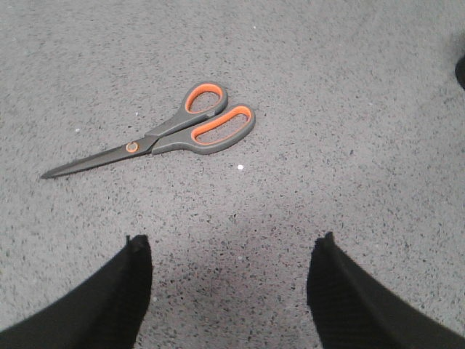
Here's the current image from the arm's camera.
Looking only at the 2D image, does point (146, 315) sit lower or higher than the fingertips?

lower

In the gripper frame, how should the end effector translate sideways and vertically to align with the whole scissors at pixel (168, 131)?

left 57 mm, then down 21 mm

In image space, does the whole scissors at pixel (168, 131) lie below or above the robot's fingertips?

above

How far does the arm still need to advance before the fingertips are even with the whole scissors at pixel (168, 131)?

about 227 mm

